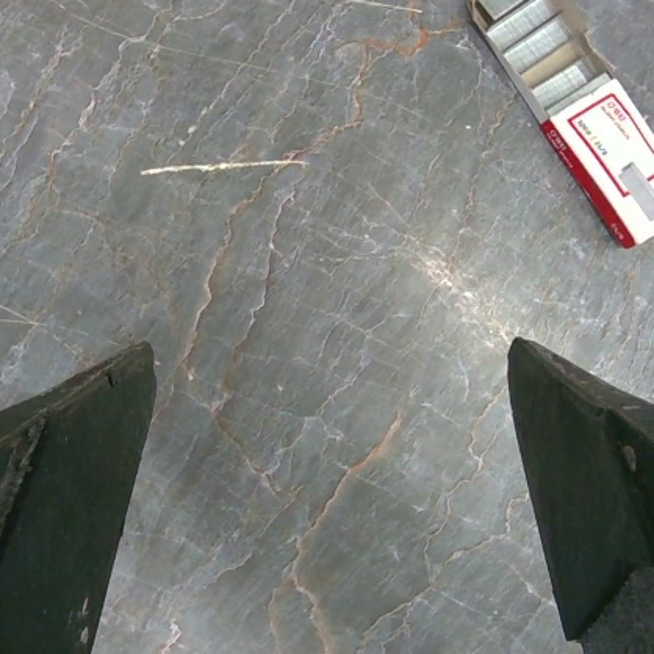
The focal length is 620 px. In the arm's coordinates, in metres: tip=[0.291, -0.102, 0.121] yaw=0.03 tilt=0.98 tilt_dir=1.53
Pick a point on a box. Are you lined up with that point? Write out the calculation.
Box: pixel (524, 16)
Spot straight below the gripper: (305, 355)
Gap right in the picture ≈ 0.102 m
Gap up in the picture ≈ 0.155 m
Picture right, in the arm's axes = (cos(yaw), sin(yaw)) = (cos(0.03), sin(0.03)) = (1.000, 0.030)
Picture up, in the arm's axes = (-sin(yaw), cos(yaw)) = (-0.030, 1.000)
Move = gap right × picture right + gap up × picture up = 0.102 × (1.000, 0.030) + 0.155 × (-0.030, 1.000) = (0.097, 0.158) m
Target = tip + move = (0.291, -0.102) + (0.097, 0.158) = (0.388, 0.056) m
Distance to move = √(0.097² + 0.158²) = 0.185 m
Lined up (within 0.02 m)? 0.185 ≥ 0.02, so no
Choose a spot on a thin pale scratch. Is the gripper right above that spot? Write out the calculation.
Thin pale scratch: pixel (243, 165)
Spot straight below the gripper: (305, 355)
Gap right in the picture ≈ -0.027 m
Gap up in the picture ≈ 0.081 m
Picture right, in the arm's axes = (cos(yaw), sin(yaw)) = (cos(0.03), sin(0.03)) = (1.000, 0.030)
Picture up, in the arm's axes = (-sin(yaw), cos(yaw)) = (-0.030, 1.000)
Move = gap right × picture right + gap up × picture up = -0.027 × (1.000, 0.030) + 0.081 × (-0.030, 1.000) = (-0.029, 0.080) m
Target = tip + move = (0.291, -0.102) + (-0.029, 0.080) = (0.262, -0.022) m
Distance to move = √((-0.029)² + 0.080²) = 0.085 m
Lined up (within 0.02 m)? 0.085 ≥ 0.02, so no
